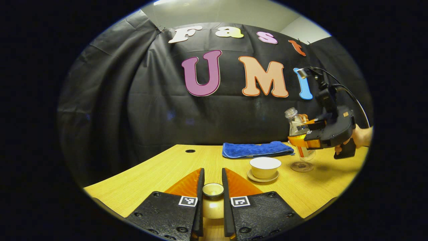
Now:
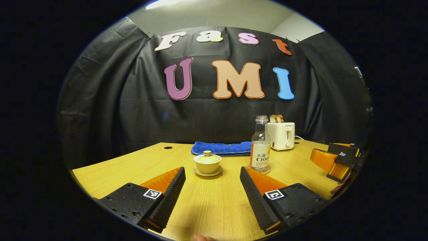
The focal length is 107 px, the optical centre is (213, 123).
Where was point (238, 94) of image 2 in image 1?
[266, 92]
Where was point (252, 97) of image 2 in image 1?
[278, 96]
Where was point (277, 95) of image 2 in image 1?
[299, 95]
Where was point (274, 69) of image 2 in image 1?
[294, 69]
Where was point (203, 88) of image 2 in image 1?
[229, 84]
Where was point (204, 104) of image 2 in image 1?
[230, 102]
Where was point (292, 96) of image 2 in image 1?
[311, 96]
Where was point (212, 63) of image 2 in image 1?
[239, 58]
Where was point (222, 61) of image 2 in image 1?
[249, 57]
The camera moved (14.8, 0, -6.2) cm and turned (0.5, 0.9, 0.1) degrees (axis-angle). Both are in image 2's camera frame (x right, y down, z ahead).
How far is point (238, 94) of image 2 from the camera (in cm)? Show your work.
In image 1: (266, 92)
Lens distortion: too large to triangulate
Estimated depth ≈ 63.2 cm
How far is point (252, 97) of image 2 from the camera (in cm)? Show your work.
In image 1: (278, 96)
Lens distortion: too large to triangulate
Estimated depth ≈ 63.4 cm
